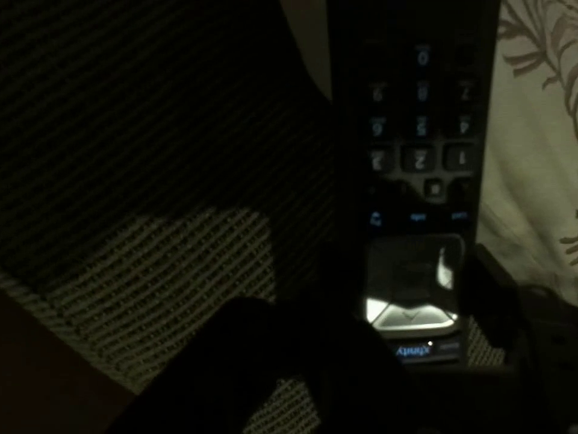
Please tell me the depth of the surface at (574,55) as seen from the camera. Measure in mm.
220
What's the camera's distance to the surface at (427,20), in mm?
120
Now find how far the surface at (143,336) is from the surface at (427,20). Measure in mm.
171
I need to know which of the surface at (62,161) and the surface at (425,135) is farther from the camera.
surface at (62,161)
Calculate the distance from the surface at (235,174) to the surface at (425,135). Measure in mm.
96
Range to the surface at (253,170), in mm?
203
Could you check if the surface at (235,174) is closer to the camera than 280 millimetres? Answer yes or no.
Yes.
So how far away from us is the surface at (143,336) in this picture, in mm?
203
